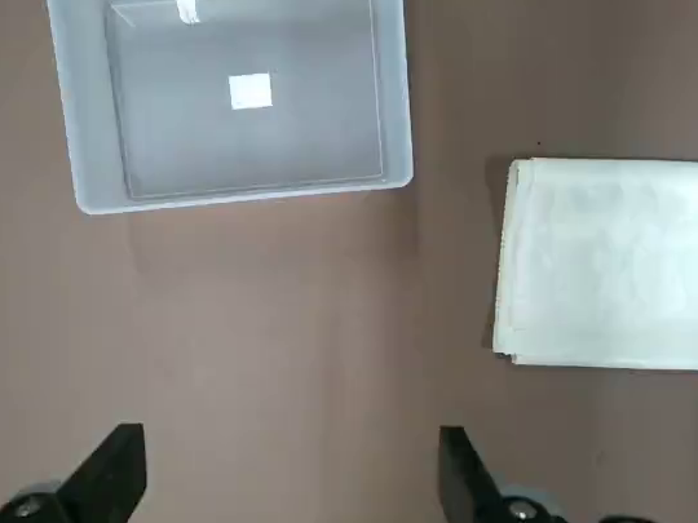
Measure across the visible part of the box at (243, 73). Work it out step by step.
Actual size ≈ 32.5 cm
Opposite edges: (60, 85), (407, 63)
Size in the image = sqrt((407 - 60)^2 + (85 - 63)^2) = 348 px
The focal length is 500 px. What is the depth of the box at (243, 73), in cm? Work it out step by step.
Distance = focal length * actual size / size in the image = 500 * 32.5 / 348 = 46.7 cm
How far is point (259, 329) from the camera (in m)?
0.598
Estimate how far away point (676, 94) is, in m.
0.566
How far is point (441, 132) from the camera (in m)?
0.571
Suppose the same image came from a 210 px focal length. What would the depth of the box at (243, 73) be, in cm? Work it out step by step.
Distance = focal length * actual size / size in the image = 210 * 32.5 / 348 = 19.6 cm
